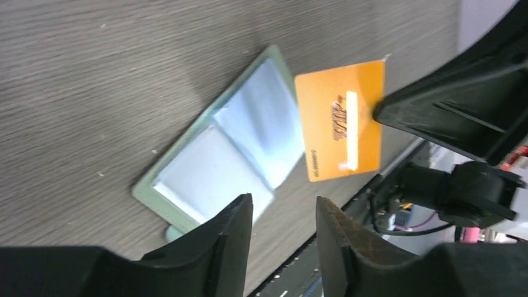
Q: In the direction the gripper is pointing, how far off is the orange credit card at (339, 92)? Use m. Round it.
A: 0.06
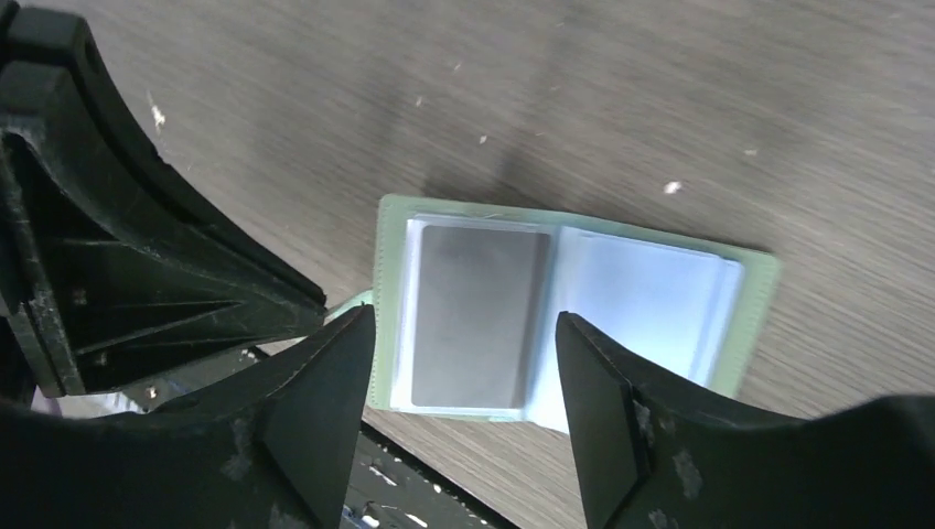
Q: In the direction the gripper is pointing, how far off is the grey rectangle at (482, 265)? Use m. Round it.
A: 0.04
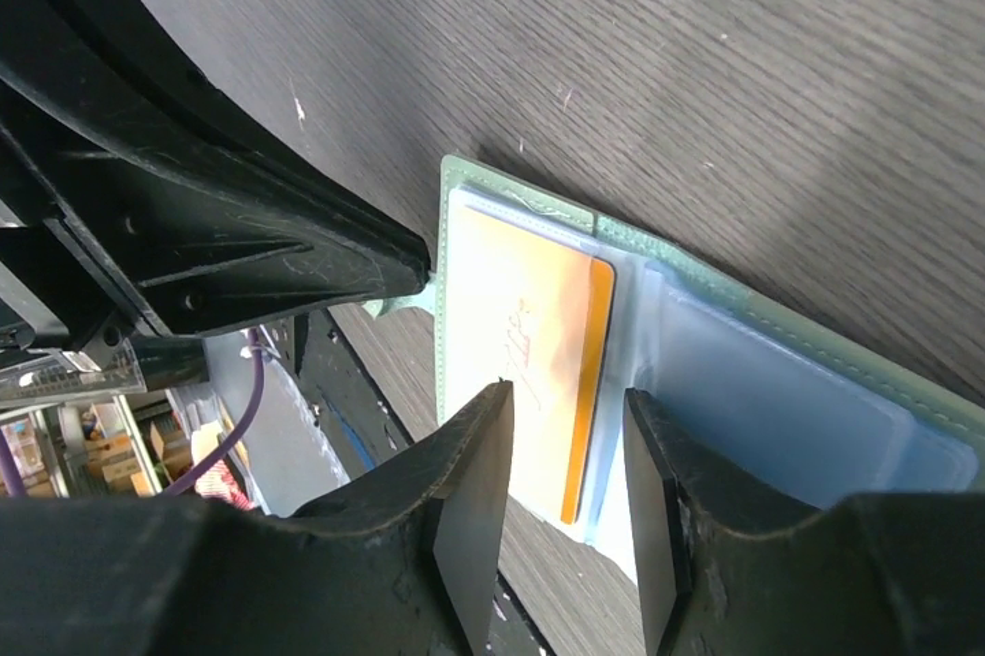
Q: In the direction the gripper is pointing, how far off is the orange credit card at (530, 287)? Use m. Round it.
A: 0.03
